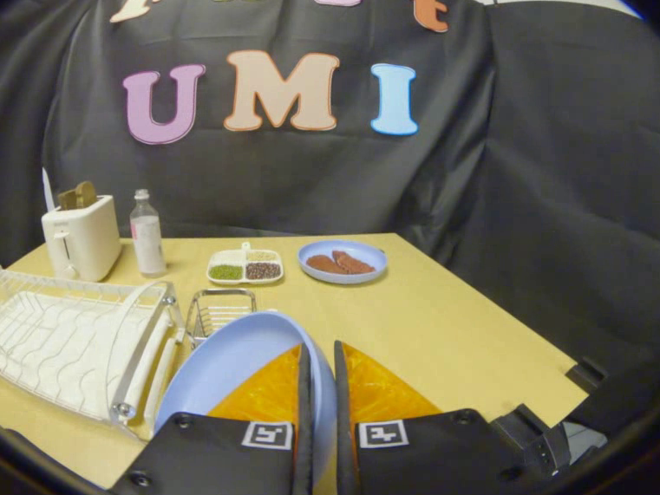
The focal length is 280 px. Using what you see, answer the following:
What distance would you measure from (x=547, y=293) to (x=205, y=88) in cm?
134.8

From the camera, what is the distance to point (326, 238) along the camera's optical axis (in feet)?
2.595

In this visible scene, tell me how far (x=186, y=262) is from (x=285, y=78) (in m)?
0.668

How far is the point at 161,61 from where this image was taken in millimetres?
580

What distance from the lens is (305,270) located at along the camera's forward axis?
0.561 m

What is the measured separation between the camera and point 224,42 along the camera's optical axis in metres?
0.607

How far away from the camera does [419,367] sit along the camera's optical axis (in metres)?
0.345

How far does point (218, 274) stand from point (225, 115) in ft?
1.803

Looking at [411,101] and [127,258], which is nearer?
[127,258]

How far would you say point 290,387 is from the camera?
0.100 metres

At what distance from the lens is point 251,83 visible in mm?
693

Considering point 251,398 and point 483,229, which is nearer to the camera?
point 251,398

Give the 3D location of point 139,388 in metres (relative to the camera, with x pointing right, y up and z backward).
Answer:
(-0.208, -0.184, -0.221)

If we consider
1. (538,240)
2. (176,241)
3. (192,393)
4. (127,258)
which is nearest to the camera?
(192,393)

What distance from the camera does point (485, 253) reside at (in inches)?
38.90

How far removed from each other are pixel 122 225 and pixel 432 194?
1092 mm

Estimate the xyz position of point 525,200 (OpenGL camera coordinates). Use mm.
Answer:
(700, 181, -828)

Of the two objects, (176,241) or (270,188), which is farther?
(270,188)

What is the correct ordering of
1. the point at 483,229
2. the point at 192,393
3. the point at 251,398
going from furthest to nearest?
the point at 483,229, the point at 192,393, the point at 251,398

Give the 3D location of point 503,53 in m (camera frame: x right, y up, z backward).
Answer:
(0.753, 0.930, -0.739)

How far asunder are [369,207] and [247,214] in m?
0.389

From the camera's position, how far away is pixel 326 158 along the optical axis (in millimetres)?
838

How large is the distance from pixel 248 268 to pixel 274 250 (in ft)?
0.422
